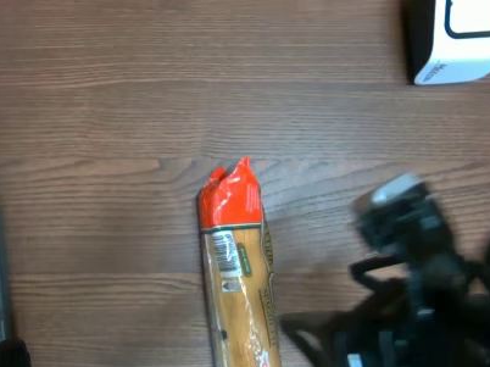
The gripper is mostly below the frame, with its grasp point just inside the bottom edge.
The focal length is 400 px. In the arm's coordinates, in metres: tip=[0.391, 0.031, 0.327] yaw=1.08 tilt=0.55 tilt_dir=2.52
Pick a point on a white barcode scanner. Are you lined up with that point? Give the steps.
White barcode scanner: at (462, 29)
Going straight down, the gripper lands at: (208, 282)
Gap right in the picture ≈ 0.250 m
Gap up in the picture ≈ 0.255 m
Picture right, in the arm's axes = (cos(yaw), sin(yaw)) = (cos(1.08), sin(1.08)) = (0.471, 0.882)
Picture up, in the arm's axes = (-sin(yaw), cos(yaw)) = (-0.882, 0.471)
Move = gap right * picture right + gap up * picture up = 0.250 * (0.471, 0.882) + 0.255 * (-0.882, 0.471) = (-0.107, 0.341) m
New position = tip + move = (0.391, 0.031) + (-0.107, 0.341) = (0.284, 0.372) m
Distance to move = sqrt((-0.107)^2 + 0.341^2) = 0.357 m
Lined up (within 0.02 m)? 0.357 >= 0.02, so no
